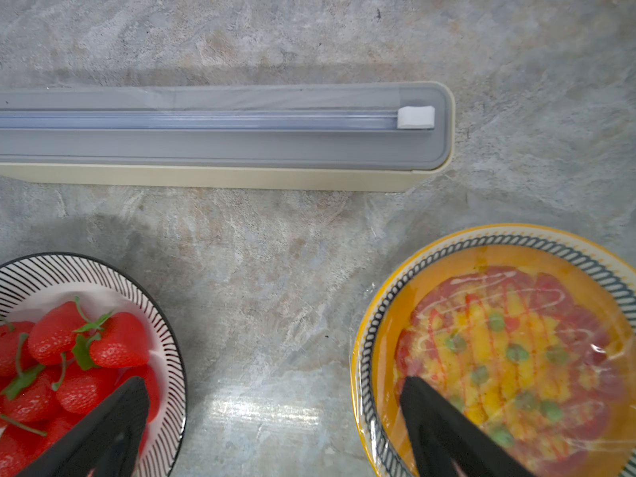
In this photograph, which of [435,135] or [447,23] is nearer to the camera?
[435,135]

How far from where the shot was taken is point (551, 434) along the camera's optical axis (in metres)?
0.214

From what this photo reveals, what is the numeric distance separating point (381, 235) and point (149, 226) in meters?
0.205

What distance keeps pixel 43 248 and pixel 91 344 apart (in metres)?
0.113

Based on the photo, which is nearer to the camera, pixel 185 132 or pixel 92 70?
pixel 185 132

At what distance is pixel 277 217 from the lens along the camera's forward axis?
23.1cm

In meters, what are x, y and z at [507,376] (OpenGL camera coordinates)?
(0.134, -0.093, -0.216)

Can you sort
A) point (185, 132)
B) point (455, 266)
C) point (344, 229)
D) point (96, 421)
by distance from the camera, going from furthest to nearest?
point (344, 229), point (455, 266), point (185, 132), point (96, 421)

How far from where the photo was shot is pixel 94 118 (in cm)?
16.4

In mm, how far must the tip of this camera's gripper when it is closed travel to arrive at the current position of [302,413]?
153

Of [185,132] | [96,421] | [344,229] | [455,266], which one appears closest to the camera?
[96,421]

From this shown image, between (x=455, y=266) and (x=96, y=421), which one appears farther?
(x=455, y=266)

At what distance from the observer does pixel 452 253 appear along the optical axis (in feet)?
0.685

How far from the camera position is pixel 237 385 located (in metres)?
0.218

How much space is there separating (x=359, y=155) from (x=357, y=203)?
0.206 ft

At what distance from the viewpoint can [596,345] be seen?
0.216m

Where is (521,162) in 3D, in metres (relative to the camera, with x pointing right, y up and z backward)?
(0.164, 0.058, -0.247)

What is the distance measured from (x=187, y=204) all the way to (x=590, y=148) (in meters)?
0.337

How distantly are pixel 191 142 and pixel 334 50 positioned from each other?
15.5 centimetres

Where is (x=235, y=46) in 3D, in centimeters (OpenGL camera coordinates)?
(-7.7, 16.4, -23.7)

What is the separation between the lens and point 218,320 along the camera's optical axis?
221 millimetres

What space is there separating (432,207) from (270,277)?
0.482ft

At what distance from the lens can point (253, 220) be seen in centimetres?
22.9

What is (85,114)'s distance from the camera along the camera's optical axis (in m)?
0.164

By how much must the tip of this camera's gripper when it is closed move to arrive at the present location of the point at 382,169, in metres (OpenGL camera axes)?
(0.053, 0.092, -0.085)

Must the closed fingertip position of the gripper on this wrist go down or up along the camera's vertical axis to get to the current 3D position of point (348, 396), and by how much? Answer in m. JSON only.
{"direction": "down", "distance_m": 0.071}

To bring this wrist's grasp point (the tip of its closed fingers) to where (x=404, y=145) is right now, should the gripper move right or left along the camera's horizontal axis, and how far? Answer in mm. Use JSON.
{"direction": "right", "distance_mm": 66}
